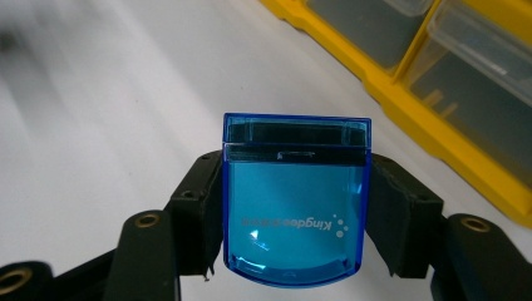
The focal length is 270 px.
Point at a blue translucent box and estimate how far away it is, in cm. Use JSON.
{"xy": [297, 157], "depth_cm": 8.0}
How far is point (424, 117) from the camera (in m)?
0.199
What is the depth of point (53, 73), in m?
0.296
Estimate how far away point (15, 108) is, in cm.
28.6
